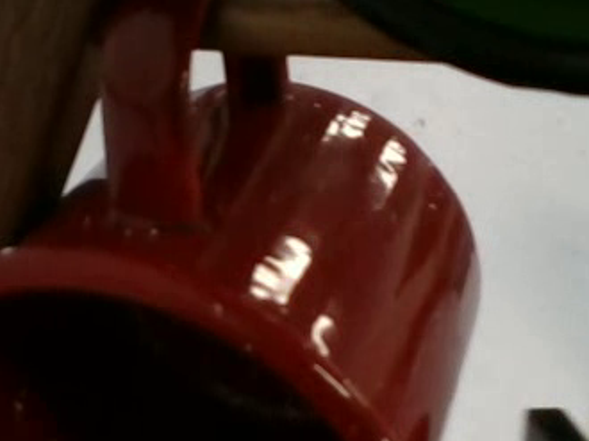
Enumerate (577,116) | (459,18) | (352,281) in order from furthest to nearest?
(577,116) → (352,281) → (459,18)

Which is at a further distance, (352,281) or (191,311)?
(352,281)

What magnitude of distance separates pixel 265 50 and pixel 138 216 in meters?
0.032

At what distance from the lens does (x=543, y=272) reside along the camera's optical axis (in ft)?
1.351

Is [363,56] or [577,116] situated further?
[577,116]

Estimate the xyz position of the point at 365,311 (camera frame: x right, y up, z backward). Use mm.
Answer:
(11, -14, -168)

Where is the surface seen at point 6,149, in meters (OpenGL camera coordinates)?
(-0.050, 0.013, -0.186)

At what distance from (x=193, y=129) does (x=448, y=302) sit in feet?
0.202

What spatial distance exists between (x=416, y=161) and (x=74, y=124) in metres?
0.066

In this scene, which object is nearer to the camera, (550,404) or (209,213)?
(209,213)

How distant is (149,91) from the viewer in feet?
0.524

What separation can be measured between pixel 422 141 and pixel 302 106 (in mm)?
243

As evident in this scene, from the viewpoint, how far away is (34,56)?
173mm

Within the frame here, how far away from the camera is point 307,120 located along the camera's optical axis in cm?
20.0

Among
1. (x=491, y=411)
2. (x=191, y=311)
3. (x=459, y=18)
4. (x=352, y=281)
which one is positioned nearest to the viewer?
(x=459, y=18)

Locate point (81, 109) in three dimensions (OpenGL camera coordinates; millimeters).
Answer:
(-37, 19, -187)

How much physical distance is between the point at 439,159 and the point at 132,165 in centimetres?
28.7

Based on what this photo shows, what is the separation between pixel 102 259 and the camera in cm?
15.2

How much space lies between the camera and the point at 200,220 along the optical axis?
0.545 ft

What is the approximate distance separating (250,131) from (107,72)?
1.46 inches

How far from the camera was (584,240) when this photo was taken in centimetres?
43.8

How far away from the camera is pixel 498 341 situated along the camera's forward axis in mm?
374

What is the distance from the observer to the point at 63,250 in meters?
0.154
